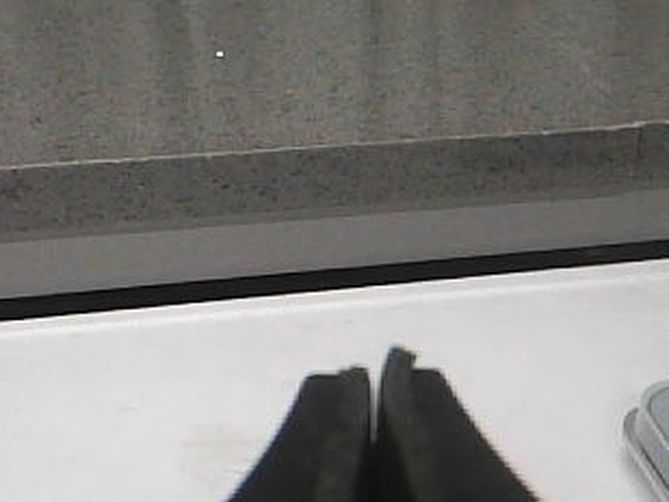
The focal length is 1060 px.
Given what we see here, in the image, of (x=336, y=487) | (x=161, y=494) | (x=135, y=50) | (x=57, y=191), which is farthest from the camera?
(x=135, y=50)

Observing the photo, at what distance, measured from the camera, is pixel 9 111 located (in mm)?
619

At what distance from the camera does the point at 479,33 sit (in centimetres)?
73.4

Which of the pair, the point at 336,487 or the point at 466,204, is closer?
the point at 336,487

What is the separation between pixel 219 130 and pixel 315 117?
0.184ft

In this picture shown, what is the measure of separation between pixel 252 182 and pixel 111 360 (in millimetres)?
120

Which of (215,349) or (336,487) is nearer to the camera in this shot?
(336,487)

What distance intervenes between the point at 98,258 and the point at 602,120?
29.6 cm

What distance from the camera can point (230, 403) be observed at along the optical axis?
1.765ft

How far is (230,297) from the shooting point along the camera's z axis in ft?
2.06

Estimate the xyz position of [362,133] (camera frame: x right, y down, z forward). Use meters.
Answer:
(0.016, -0.066, 0.590)

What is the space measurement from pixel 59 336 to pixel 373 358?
0.17m

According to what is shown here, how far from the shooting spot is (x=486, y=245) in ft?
2.09

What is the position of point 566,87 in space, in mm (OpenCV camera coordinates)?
(143, -100, 644)

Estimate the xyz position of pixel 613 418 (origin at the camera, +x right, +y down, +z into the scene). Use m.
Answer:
(0.137, 0.082, 0.523)

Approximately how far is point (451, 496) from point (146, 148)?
0.50 m

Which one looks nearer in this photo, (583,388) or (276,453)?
(276,453)

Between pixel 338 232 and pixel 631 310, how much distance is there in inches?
6.81

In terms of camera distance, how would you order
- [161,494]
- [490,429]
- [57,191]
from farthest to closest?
[57,191] → [490,429] → [161,494]

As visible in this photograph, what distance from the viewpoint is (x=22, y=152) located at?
0.57 metres

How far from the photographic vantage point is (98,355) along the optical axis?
57.5cm

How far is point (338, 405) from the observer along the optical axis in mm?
113

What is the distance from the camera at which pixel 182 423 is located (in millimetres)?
528
